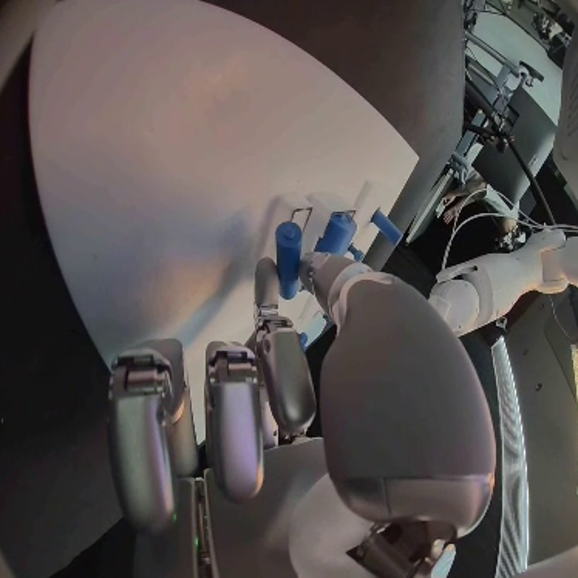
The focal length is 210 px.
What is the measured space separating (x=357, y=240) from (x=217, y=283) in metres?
0.195

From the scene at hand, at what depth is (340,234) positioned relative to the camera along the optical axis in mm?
147

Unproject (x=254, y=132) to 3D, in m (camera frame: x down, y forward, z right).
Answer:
(-0.057, 0.085, -0.016)

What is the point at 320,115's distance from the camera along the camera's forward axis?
103 millimetres

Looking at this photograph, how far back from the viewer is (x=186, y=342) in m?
0.131

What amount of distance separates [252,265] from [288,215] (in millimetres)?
38

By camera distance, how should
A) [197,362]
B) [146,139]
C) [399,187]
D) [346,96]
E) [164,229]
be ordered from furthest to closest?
[399,187] > [197,362] > [346,96] > [164,229] > [146,139]

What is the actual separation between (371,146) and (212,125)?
0.140 metres

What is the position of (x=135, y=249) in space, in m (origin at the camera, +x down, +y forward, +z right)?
(-0.015, 0.073, -0.063)

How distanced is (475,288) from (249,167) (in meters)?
0.417

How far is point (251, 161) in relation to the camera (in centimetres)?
9.4

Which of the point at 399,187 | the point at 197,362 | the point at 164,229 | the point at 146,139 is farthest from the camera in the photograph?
the point at 399,187

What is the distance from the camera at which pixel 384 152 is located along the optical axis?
17.8 cm

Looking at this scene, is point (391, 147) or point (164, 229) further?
point (391, 147)

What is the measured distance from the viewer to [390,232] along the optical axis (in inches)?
9.18

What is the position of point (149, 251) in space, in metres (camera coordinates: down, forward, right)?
(-0.014, 0.079, -0.060)

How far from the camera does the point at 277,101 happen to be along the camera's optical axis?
0.269ft

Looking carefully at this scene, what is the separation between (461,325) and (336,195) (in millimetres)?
325

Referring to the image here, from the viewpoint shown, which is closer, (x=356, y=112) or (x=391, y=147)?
(x=356, y=112)

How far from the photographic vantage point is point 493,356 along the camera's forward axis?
6.115 feet

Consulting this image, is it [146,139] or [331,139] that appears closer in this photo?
[146,139]

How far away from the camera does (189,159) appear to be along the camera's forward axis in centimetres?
7.2

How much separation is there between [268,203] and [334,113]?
0.196ft
